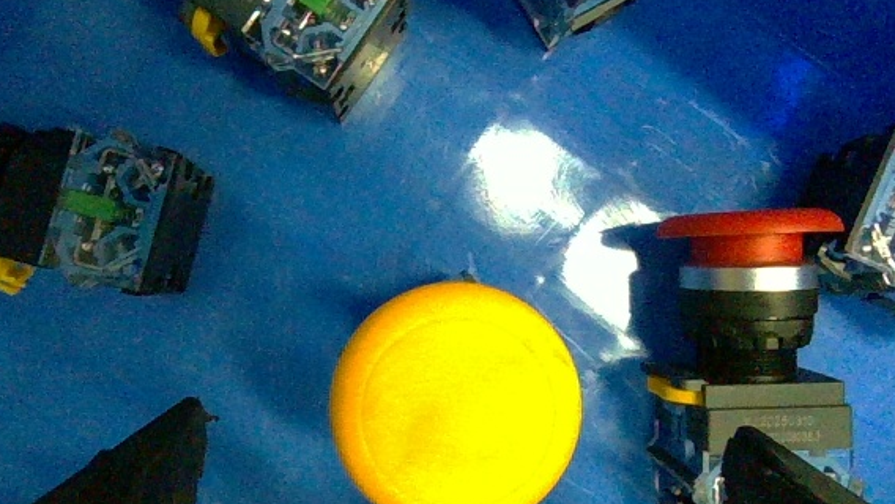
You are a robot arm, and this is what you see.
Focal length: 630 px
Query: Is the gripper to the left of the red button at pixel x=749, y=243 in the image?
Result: yes
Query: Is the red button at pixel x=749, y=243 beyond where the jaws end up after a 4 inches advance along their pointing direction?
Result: no
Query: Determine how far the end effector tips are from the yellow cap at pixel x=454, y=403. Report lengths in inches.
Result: 0.6 inches
